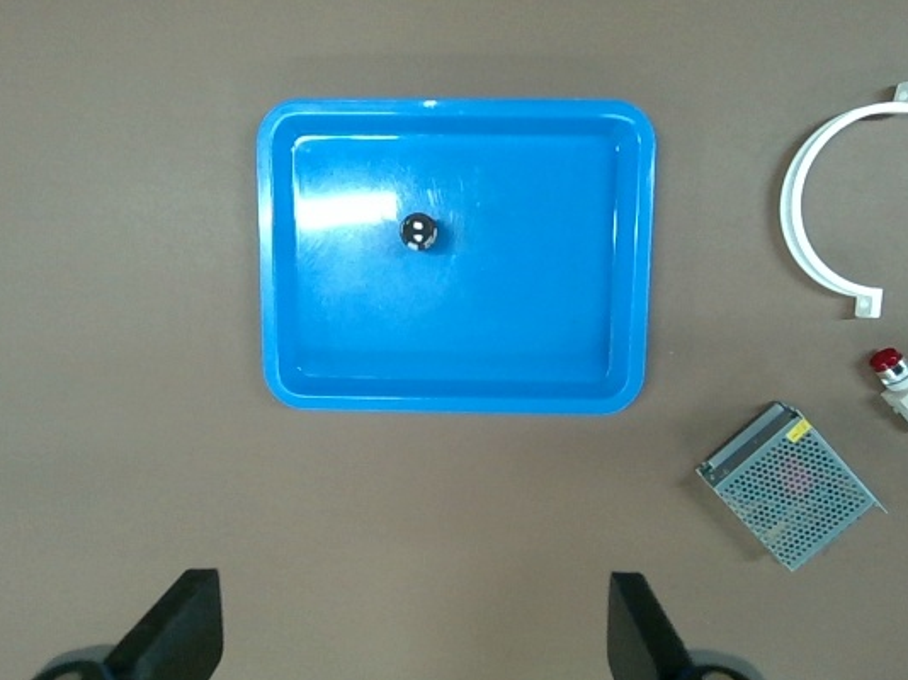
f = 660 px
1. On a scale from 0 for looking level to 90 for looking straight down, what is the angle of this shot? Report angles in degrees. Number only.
82
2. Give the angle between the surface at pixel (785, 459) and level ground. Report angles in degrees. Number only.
3
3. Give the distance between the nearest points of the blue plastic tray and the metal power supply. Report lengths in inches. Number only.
4
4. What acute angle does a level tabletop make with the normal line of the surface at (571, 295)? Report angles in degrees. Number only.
90
